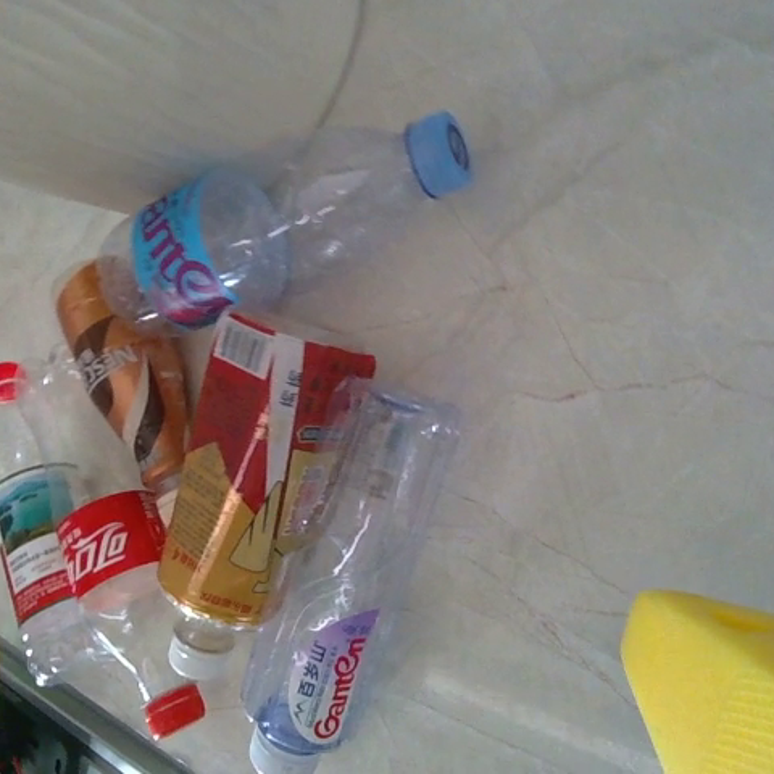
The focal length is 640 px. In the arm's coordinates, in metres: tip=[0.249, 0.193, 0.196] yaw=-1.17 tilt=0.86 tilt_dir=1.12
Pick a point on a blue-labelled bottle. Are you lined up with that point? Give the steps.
Blue-labelled bottle: pixel (255, 226)
Spot straight below the gripper: (605, 538)
Gap right in the picture: about -0.122 m
Gap up in the picture: about 0.137 m
Picture right, in the arm's axes = (cos(yaw), sin(yaw)) = (cos(-1.17), sin(-1.17)) = (0.390, -0.921)
Picture up, in the arm's axes = (-sin(yaw), cos(yaw)) = (0.921, 0.390)
Move = gap right * picture right + gap up * picture up = -0.122 * (0.390, -0.921) + 0.137 * (0.921, 0.390) = (0.079, 0.166) m
Target = tip + move = (0.249, 0.193) + (0.079, 0.166) = (0.328, 0.359) m
Distance to move = sqrt(0.079^2 + 0.166^2) = 0.184 m
Lined up (within 0.02 m)? 0.184 >= 0.02, so no
